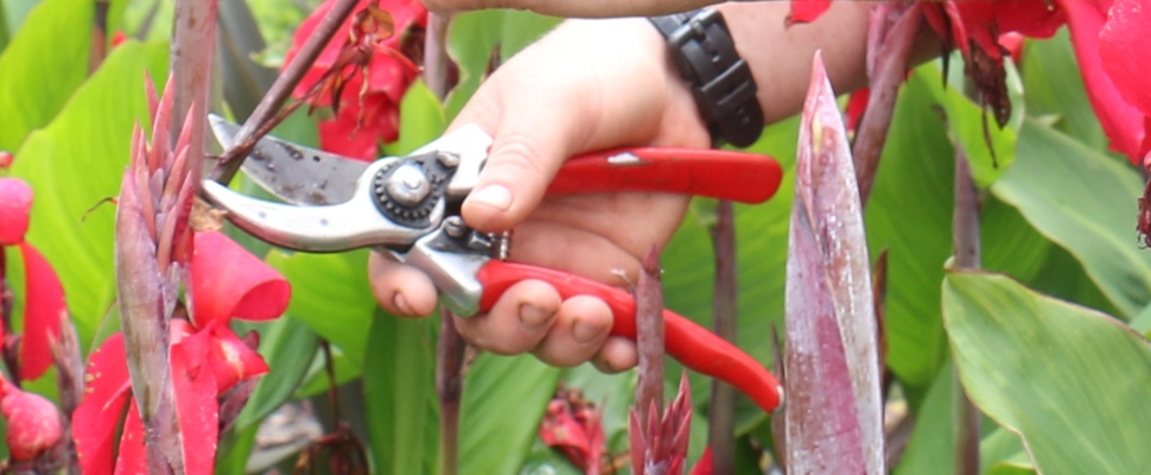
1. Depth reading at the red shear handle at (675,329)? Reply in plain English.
70.8 centimetres, roughly.
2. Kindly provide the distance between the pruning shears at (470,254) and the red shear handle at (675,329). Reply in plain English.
7.7 centimetres or so.
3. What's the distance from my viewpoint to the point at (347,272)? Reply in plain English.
It's 75.8 centimetres away.
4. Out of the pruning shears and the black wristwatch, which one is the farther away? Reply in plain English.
I think the black wristwatch.
